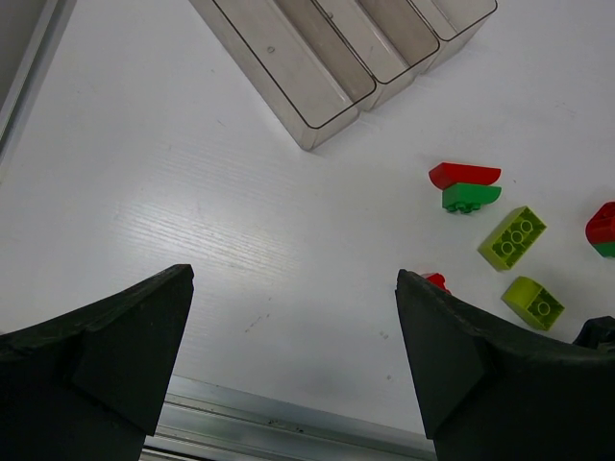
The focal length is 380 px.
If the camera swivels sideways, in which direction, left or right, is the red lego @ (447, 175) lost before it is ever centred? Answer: left
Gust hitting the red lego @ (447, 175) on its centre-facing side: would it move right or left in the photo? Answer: right
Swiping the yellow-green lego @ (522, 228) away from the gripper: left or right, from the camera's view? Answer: right
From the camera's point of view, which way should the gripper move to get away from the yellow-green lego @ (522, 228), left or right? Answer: left
